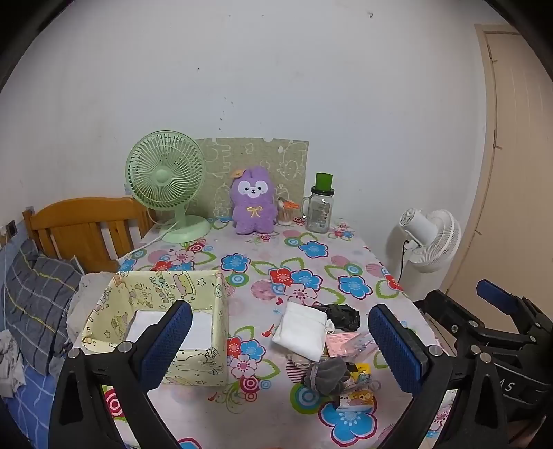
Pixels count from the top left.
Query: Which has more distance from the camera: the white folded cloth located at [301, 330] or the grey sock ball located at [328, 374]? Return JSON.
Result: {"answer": "white folded cloth"}
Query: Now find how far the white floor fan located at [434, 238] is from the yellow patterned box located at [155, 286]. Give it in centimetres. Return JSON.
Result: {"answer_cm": 92.5}
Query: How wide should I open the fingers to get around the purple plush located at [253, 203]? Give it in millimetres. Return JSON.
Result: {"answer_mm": 136}
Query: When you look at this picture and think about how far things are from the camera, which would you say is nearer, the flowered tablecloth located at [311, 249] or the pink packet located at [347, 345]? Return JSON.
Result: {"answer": "pink packet"}
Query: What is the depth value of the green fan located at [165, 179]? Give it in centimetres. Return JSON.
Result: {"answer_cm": 44.7}
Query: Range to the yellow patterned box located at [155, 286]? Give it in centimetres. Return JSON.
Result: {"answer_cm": 30.9}
